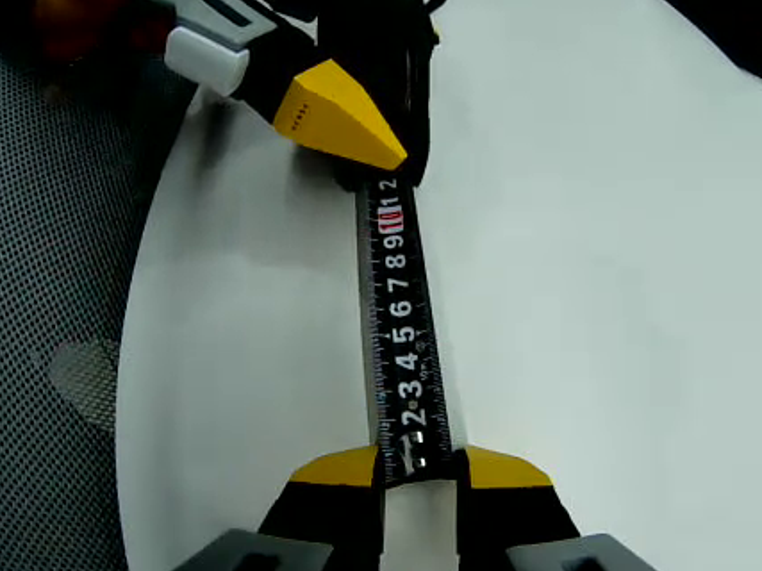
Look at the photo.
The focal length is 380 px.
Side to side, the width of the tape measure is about one inch.
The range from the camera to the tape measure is five inches.
